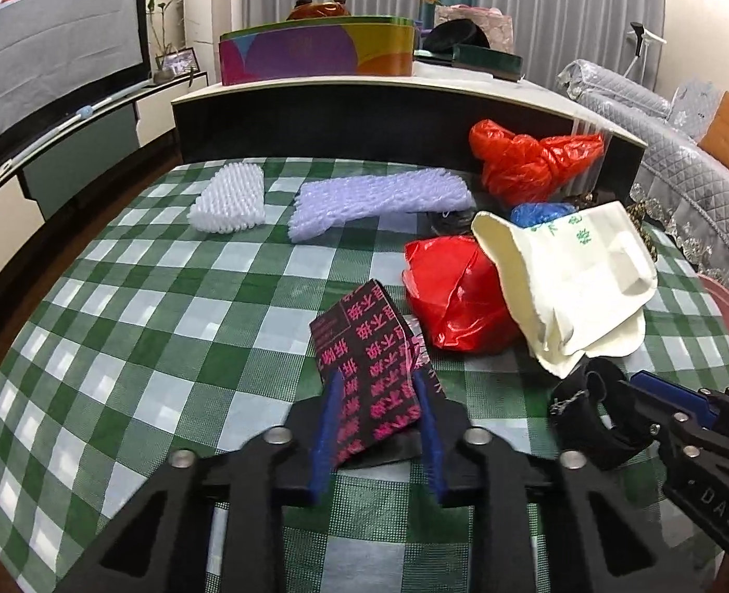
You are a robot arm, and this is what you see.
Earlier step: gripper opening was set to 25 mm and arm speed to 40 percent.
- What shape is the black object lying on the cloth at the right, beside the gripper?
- A hollow ring or loop
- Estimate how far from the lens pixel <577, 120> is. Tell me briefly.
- The distance between the lens and pixel <577, 120> is 9.5 inches.
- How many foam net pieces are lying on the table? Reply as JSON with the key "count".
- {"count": 2}
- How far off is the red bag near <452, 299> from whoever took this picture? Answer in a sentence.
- The picture puts the red bag near <452, 299> at a depth of 6.4 inches.
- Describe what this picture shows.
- A robot gripper reaches over a table with a green and white checked cloth, where foam nets, crumpled red plastic and other wrapping scraps are lying.
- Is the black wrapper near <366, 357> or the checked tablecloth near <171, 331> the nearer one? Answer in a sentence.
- In this photo, of the black wrapper near <366, 357> and the checked tablecloth near <171, 331>, the one closer to the camera is the black wrapper.
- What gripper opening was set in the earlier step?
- The gripper opening was set to 25 mm.
